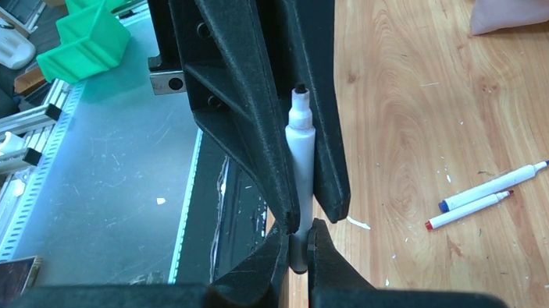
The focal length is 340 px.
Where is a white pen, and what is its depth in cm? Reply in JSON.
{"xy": [495, 198], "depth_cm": 31.7}
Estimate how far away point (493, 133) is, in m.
0.354
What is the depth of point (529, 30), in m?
0.395
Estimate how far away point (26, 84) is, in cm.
241.0
